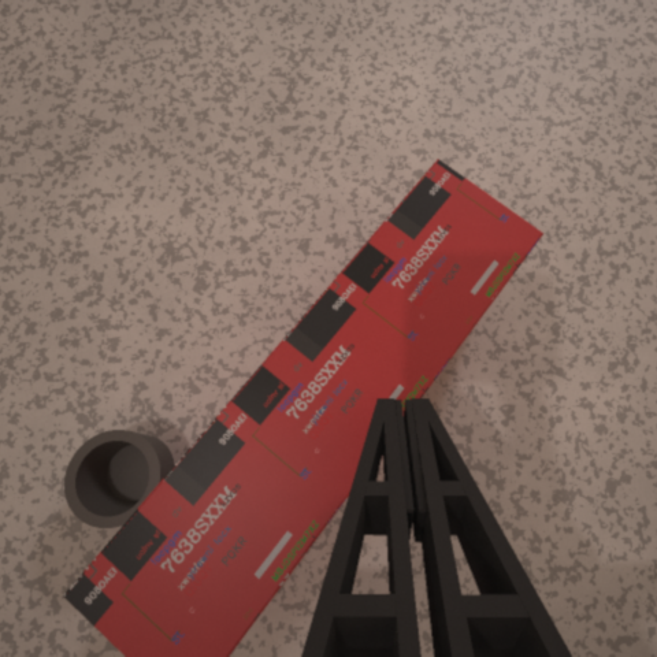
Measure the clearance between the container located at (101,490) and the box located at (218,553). 0.005 metres.
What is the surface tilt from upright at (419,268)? 90°.
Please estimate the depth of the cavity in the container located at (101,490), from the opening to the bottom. 0.016 metres.
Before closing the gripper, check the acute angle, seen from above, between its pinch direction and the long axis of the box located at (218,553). 52°.
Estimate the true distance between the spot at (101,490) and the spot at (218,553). 0.073 metres.
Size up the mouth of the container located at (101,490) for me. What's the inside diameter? 0.025 metres.
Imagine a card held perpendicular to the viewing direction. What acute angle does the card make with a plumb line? 77°.
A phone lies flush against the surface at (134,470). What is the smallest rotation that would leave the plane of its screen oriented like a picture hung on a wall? 90°.
